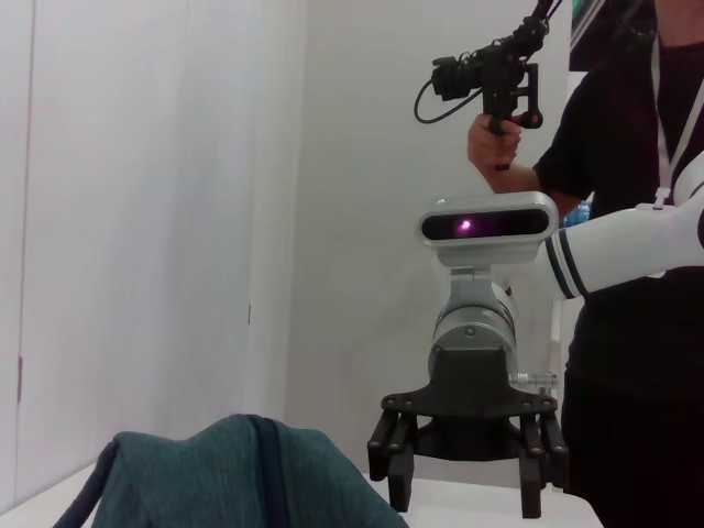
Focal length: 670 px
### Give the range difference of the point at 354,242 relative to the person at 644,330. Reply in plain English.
Close to 0.86 m.

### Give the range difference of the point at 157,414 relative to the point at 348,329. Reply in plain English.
Close to -0.82 m.

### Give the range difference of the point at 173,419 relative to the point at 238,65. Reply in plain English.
Close to -0.20 m.

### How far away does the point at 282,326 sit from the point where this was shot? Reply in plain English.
Estimated at 1.73 m.

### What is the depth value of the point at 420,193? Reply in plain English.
1.76 m.

